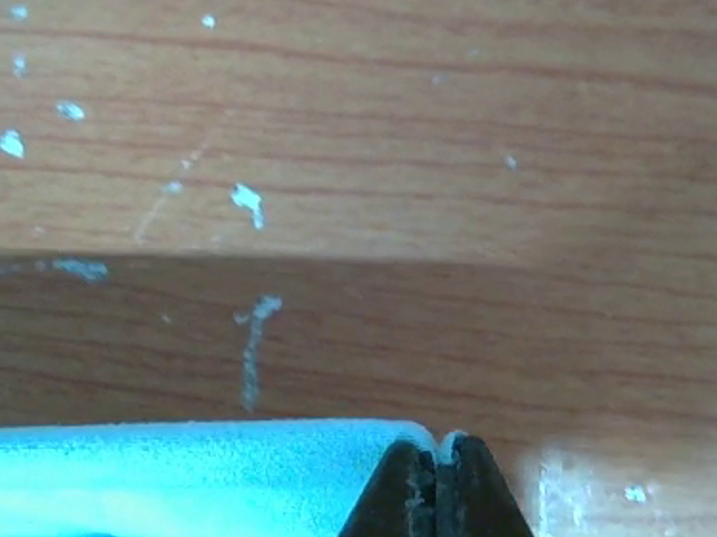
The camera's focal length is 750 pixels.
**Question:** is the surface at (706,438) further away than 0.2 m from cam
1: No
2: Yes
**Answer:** 1

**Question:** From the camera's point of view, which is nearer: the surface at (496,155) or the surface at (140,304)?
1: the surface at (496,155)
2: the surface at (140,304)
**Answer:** 1

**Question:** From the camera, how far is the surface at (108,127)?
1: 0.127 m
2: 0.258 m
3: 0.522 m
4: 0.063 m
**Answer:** 1

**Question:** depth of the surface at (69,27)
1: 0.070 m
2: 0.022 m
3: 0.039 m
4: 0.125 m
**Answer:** 4

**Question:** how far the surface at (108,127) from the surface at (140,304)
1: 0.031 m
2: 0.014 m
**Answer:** 1

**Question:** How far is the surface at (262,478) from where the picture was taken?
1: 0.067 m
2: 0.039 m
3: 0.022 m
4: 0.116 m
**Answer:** 4

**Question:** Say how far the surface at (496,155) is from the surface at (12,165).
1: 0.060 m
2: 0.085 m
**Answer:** 2

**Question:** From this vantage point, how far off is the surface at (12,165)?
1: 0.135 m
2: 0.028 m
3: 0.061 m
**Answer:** 1

